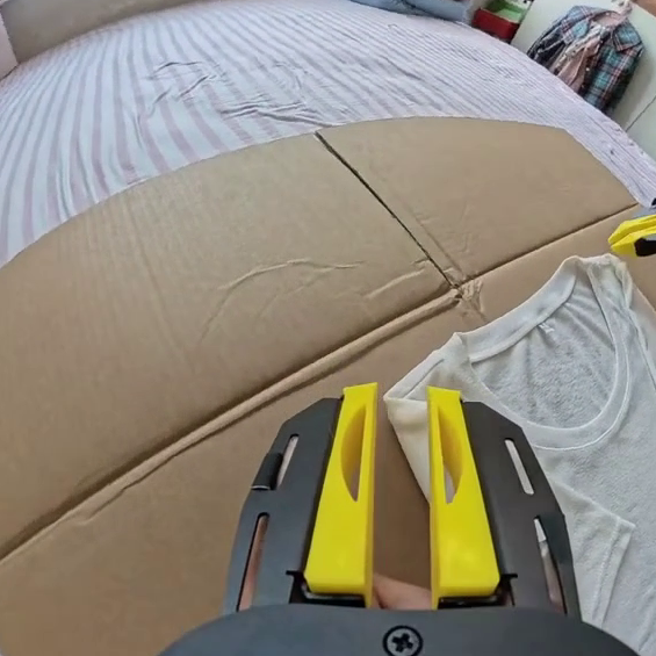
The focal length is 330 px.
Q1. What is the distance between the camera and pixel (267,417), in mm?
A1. The camera is 244 mm from pixel (267,417).

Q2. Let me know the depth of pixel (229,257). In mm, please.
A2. I'd estimate 313 mm.

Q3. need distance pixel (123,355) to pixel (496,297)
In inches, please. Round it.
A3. ~14 in

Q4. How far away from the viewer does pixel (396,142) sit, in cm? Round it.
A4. Pixel (396,142) sits about 45 cm away.

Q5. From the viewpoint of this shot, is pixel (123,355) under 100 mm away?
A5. no

